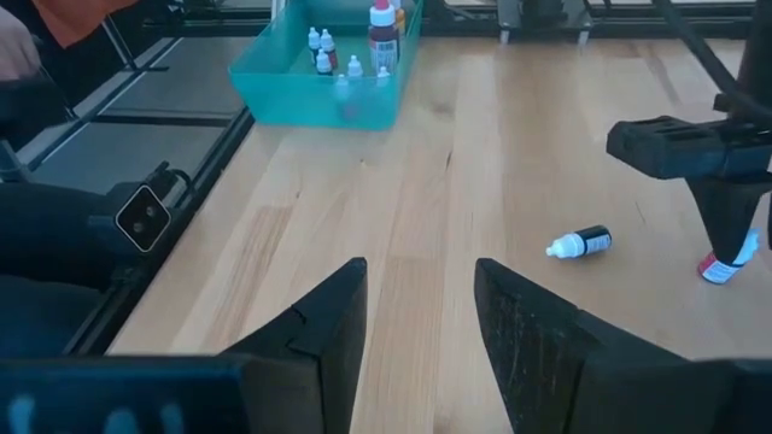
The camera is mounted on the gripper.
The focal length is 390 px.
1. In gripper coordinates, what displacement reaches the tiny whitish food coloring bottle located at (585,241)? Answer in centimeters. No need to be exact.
14 centimeters to the right / 7 centimeters down / 17 centimeters forward
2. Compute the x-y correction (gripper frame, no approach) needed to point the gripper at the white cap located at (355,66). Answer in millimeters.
45 millimeters to the left / 57 millimeters up
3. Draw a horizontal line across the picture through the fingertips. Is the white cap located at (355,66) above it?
Yes
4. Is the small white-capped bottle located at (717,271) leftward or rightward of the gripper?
Right
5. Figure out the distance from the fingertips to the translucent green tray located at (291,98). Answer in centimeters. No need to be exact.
36 centimeters
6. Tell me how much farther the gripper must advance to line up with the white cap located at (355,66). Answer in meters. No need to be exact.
0.39 meters
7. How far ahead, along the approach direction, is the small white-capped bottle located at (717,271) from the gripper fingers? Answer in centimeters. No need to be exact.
15 centimeters
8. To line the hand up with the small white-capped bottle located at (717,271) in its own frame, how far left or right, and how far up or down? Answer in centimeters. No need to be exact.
23 centimeters to the right / 8 centimeters down
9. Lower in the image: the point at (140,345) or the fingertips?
The point at (140,345)
